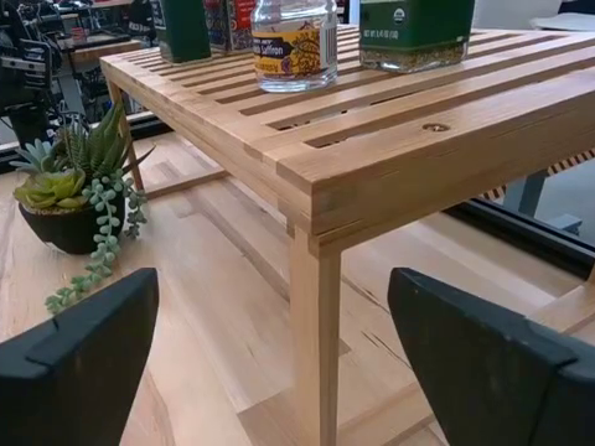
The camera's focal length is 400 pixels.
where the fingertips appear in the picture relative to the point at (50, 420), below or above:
above
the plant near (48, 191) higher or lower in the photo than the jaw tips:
higher
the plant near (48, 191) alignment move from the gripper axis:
7.2 inches to the left, then 1.8 inches down
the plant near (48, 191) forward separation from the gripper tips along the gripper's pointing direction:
9.9 inches
